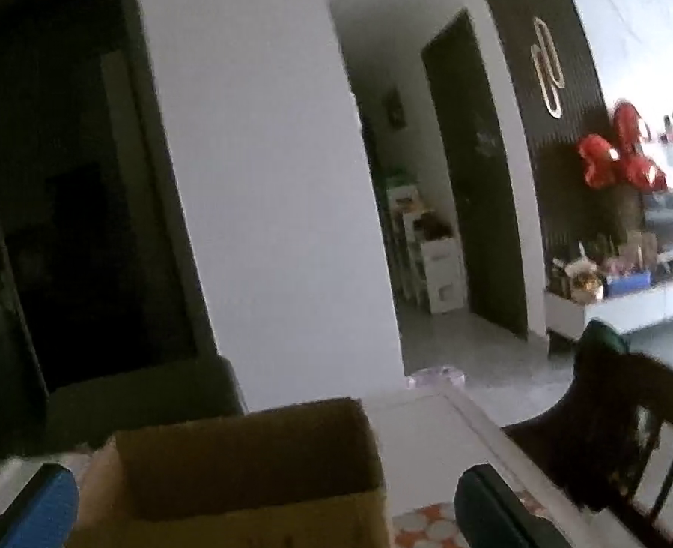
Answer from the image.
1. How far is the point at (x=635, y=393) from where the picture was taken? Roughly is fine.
About 51cm
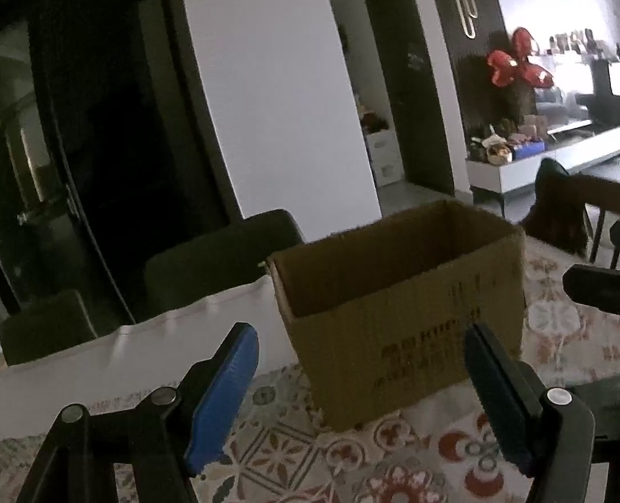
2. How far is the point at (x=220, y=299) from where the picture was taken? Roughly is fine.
About 68cm
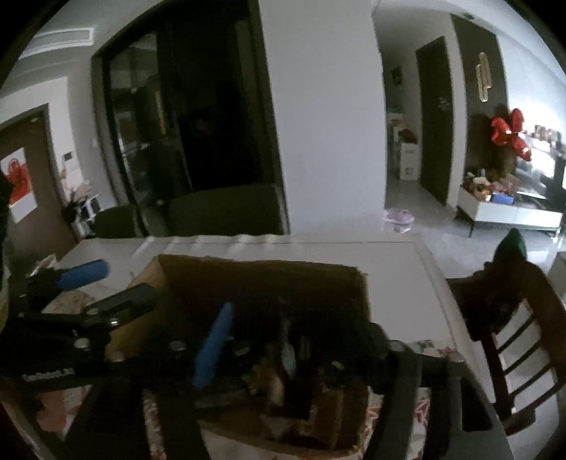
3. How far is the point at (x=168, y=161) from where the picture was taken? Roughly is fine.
About 138cm
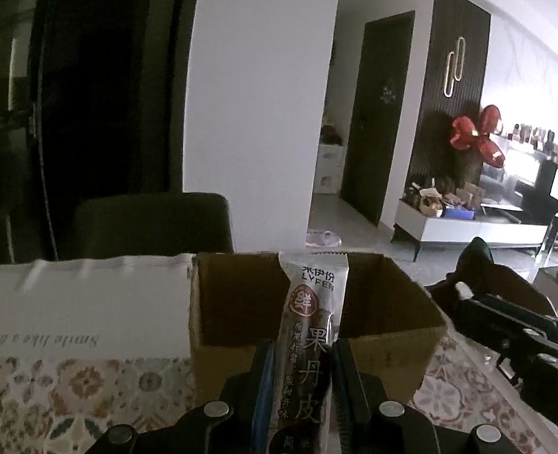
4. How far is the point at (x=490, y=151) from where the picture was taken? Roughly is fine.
About 213cm
